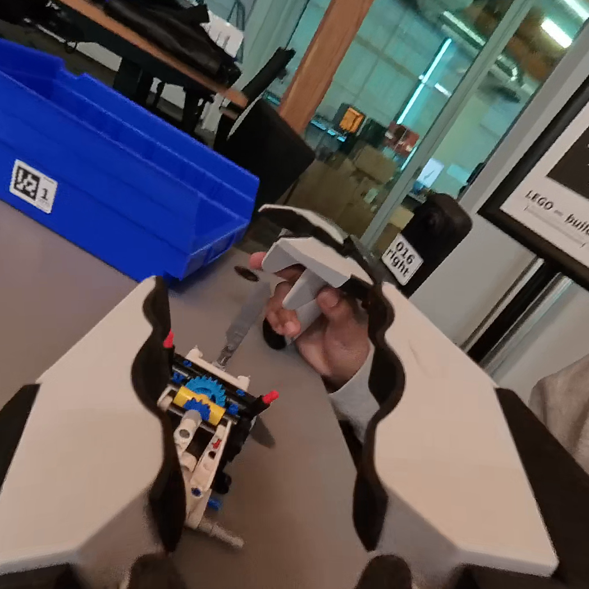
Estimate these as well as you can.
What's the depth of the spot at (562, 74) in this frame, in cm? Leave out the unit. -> 280.2
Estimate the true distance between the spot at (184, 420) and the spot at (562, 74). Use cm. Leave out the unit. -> 333.4
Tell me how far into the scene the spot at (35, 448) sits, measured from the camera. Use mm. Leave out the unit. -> 73
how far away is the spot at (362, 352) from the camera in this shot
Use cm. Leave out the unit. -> 42.7
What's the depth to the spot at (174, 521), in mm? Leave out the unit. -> 70
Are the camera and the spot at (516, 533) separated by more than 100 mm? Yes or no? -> No
